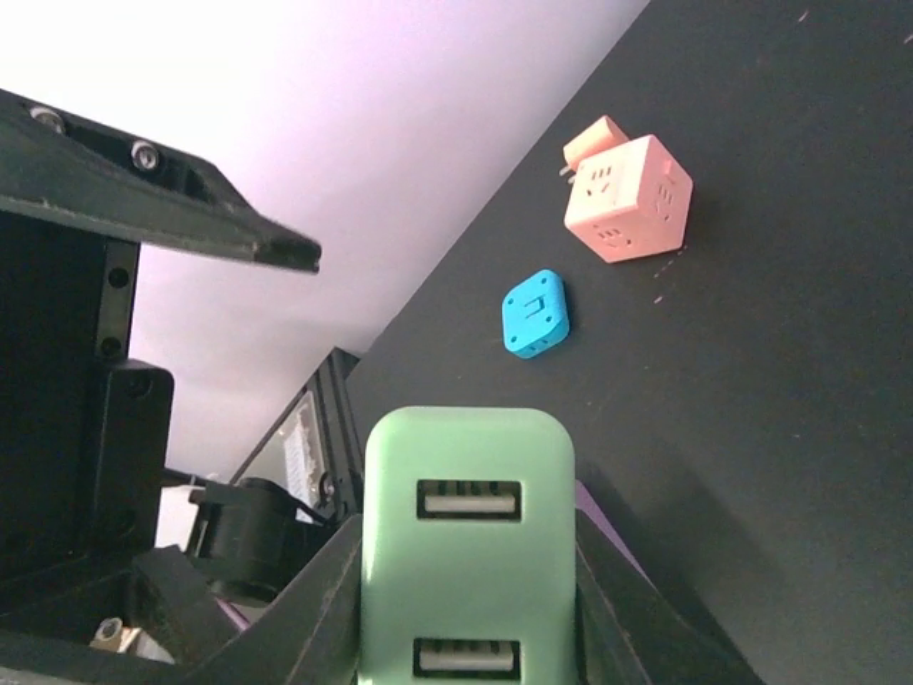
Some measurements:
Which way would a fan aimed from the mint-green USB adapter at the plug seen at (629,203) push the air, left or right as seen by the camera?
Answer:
right
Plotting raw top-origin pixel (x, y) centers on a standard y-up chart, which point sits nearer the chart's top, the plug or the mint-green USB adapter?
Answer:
the mint-green USB adapter
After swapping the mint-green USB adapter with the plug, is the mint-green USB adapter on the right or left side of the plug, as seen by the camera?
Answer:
right
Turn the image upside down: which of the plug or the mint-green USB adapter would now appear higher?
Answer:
the mint-green USB adapter
